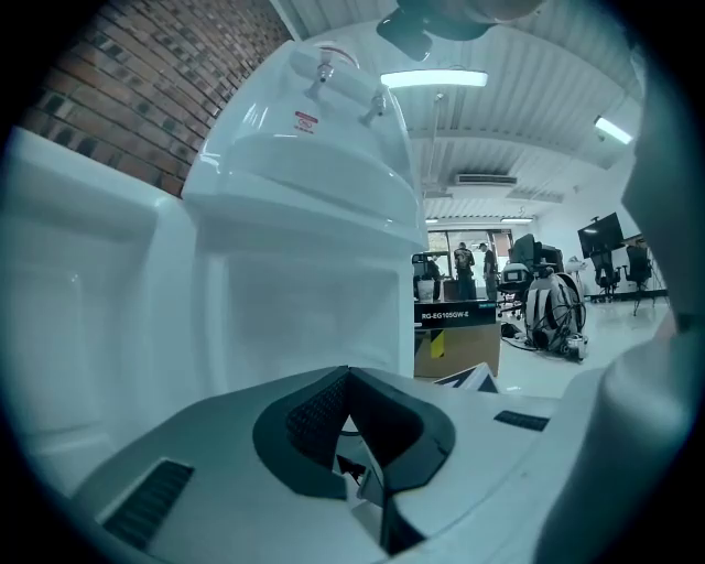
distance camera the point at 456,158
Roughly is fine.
~244 centimeters

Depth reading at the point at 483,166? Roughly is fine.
~249 centimeters

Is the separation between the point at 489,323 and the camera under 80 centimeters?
Yes

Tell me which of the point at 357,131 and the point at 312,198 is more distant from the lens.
The point at 357,131

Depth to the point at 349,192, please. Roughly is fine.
~14 centimeters

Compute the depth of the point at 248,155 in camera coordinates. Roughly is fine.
~9 centimeters

